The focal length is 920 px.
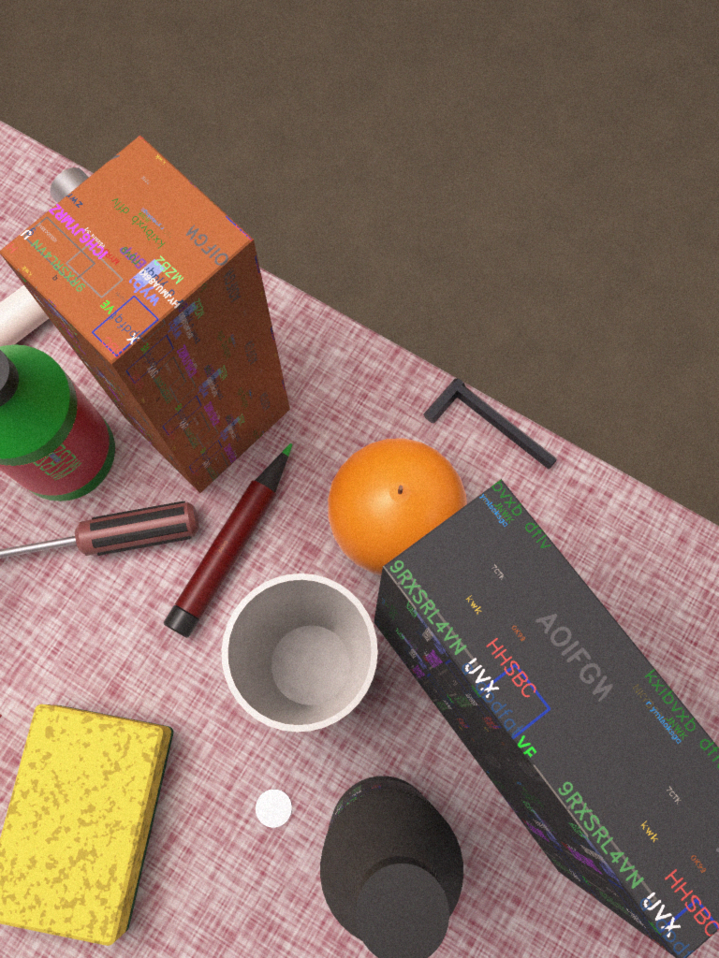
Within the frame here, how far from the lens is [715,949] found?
50.1 centimetres

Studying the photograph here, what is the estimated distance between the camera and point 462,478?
0.570 meters

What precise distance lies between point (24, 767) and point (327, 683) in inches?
6.68

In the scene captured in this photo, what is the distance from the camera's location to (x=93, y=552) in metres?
0.543

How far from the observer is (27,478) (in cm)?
51.3

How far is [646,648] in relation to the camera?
0.543m

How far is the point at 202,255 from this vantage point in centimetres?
37.4

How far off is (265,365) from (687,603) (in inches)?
11.32

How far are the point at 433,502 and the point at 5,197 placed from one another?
1.203 feet

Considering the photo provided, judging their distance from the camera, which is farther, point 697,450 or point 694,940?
point 697,450

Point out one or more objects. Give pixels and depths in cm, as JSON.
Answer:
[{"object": "bottle", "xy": [391, 868], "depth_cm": 29.7}, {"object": "hex key", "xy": [489, 415], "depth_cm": 57.2}]

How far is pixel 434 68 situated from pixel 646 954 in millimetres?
1336

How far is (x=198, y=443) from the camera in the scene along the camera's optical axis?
501 millimetres

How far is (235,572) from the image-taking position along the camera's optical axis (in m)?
0.554

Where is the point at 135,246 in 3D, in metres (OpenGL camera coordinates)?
(-0.091, 0.095, -0.375)

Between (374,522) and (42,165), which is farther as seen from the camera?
(42,165)

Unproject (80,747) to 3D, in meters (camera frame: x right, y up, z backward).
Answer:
(-0.151, -0.145, -0.496)
